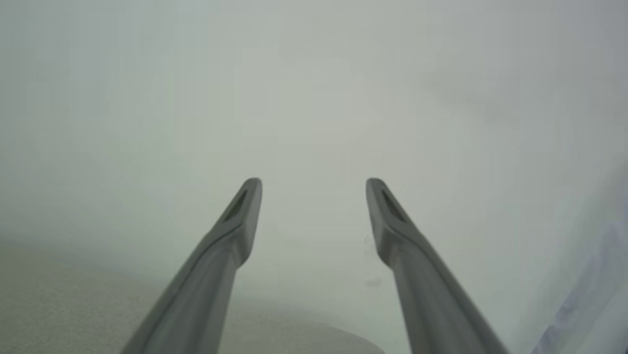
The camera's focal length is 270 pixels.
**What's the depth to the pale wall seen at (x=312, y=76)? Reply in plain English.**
I'd estimate 18.9 inches.

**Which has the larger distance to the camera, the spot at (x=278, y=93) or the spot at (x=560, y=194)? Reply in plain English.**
the spot at (x=560, y=194)

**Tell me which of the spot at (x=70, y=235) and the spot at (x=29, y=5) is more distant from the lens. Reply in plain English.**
I think the spot at (x=70, y=235).

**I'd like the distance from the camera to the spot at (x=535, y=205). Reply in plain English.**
Maybe 23.0 inches.

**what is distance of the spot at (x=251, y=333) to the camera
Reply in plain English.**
About 15.0 inches from the camera.

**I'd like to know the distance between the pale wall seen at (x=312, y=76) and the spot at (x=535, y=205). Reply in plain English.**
Approximately 22.5 inches.

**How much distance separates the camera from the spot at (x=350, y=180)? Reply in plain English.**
I'd estimate 21.3 inches.

